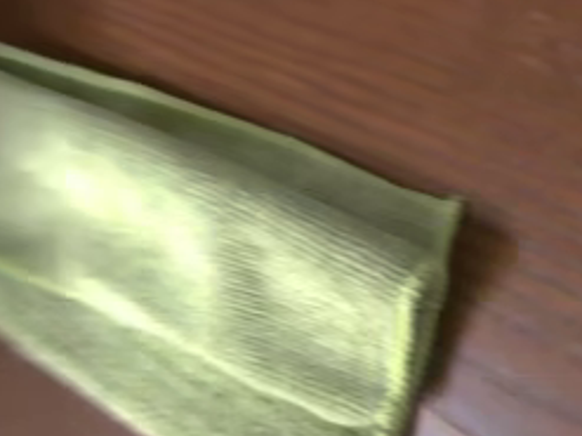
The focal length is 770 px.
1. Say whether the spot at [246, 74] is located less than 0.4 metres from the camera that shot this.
Yep.
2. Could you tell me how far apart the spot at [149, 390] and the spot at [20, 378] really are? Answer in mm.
Just about 82 millimetres.
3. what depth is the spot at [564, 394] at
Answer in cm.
It's about 20.1 centimetres away.
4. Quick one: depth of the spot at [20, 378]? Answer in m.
Approximately 0.330 metres.
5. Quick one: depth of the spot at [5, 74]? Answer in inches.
Close to 13.1 inches.
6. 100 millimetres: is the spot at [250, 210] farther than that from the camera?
Yep.
